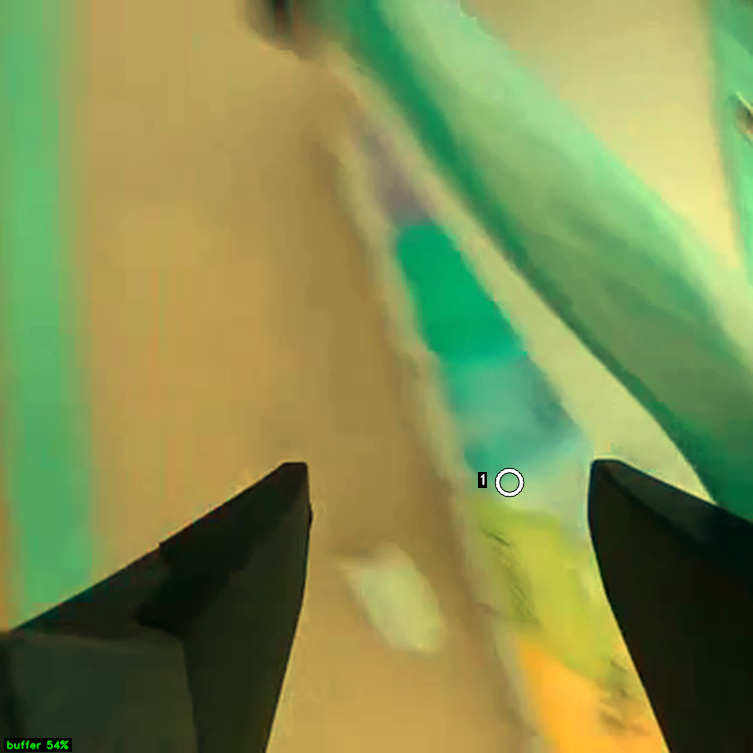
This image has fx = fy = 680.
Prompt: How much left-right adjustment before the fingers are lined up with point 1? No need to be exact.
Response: 2 centimeters to the right

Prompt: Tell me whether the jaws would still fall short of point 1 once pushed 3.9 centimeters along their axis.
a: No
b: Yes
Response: b

